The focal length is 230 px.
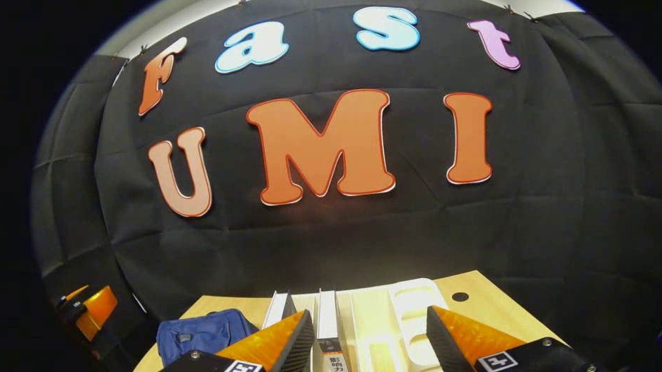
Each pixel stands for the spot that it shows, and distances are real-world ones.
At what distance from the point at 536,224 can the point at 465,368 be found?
0.861m

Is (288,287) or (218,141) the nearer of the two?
(218,141)

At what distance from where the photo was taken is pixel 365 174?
0.569 meters

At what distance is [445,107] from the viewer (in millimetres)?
519

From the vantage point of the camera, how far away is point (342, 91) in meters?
0.521

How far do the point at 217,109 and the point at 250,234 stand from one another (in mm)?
416

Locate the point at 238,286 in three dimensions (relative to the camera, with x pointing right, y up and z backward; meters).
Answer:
(-0.337, -0.382, -0.682)

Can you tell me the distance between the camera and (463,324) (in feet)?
0.289

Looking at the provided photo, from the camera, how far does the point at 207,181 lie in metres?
0.593

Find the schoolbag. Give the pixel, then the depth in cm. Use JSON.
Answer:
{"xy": [199, 332], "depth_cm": 38.9}

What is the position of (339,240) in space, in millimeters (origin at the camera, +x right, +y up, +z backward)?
(23, -173, -623)

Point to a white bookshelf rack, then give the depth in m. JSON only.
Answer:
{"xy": [412, 335], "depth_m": 0.281}

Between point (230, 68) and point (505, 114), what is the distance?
31.57 inches

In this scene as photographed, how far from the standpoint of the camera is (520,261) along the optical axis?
0.595 metres

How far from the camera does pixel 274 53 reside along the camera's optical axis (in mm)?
502

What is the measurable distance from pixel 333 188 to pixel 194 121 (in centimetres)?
46.2

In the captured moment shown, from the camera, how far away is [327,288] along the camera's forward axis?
2.198 ft

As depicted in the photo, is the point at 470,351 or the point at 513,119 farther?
the point at 513,119
